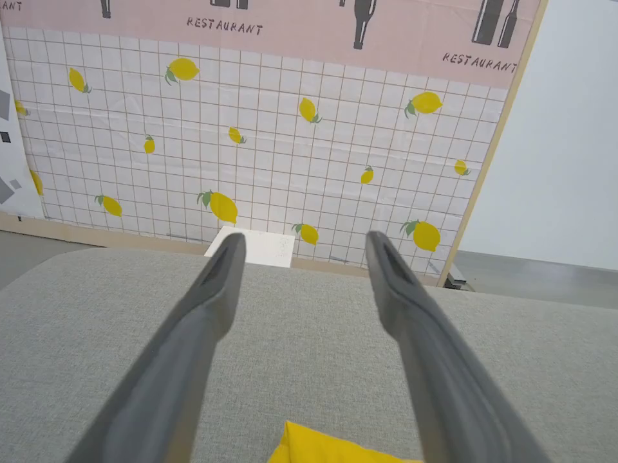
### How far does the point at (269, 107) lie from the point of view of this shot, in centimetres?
76.9

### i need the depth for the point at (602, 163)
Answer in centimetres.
98.3

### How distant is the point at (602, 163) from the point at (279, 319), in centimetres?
119.2

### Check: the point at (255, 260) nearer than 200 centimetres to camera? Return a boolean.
true

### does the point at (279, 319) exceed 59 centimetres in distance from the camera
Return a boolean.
false

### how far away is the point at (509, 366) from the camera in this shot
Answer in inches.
12.2

